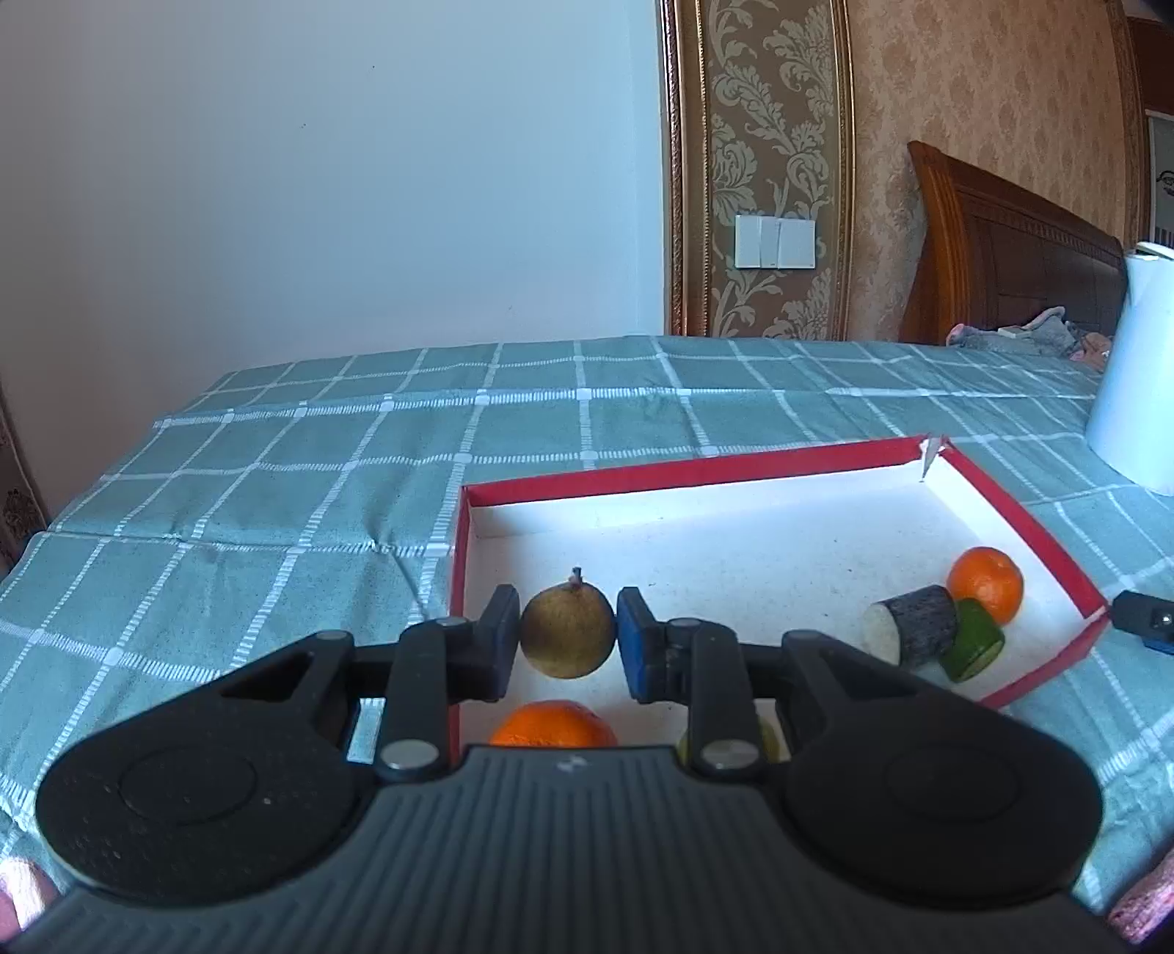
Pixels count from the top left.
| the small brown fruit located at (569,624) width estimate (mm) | 26 |
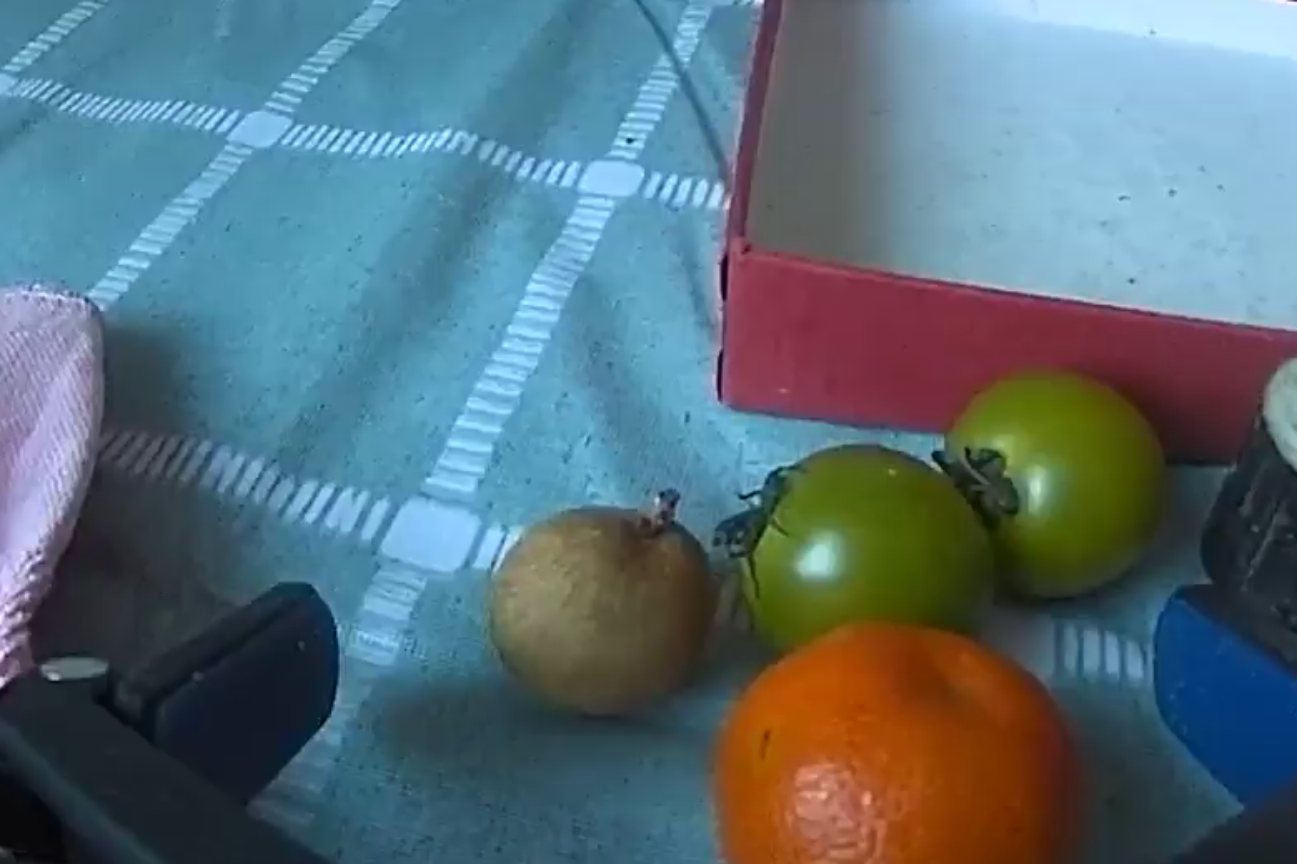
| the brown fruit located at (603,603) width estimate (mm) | 31 |
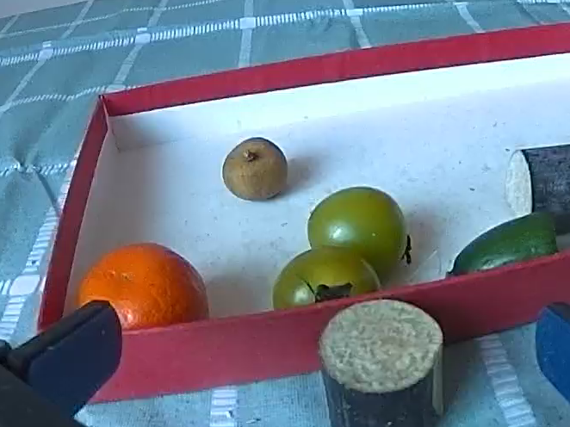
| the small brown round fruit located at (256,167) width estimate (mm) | 28 |
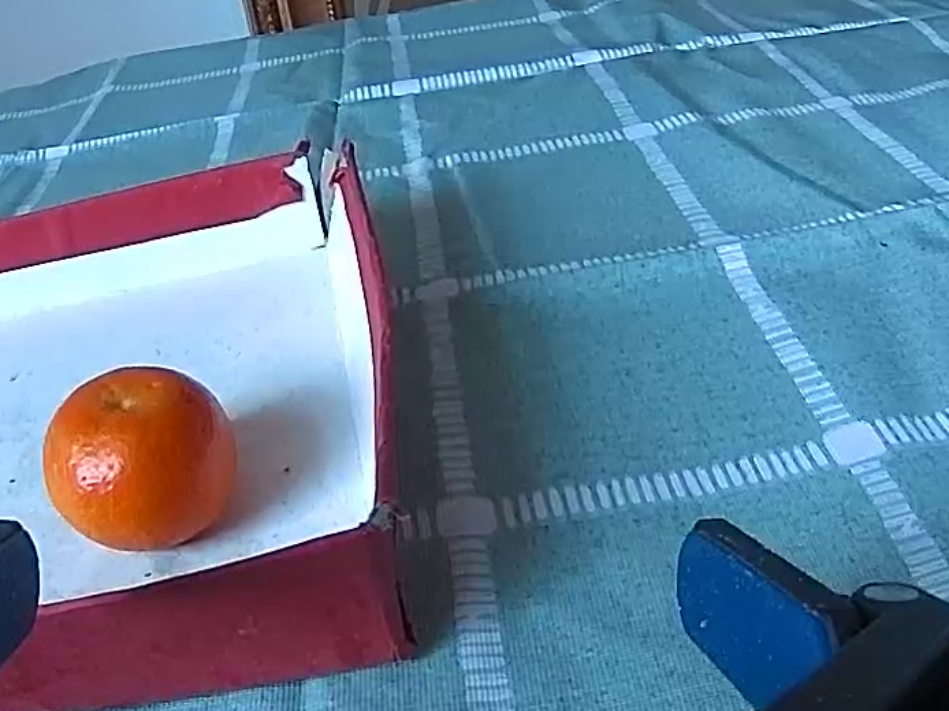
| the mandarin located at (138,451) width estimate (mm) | 44 |
